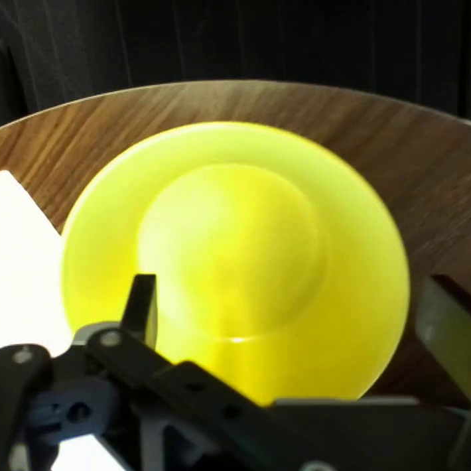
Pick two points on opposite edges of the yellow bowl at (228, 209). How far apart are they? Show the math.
True size ≈ 16.8 cm
Edge pixels: (83, 192), (405, 320)
Size in pixels = √((405 - 83)² + (320 - 192)²) = 347 px
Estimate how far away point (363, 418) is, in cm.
9.2
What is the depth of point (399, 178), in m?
0.279
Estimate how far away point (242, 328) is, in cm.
31.0
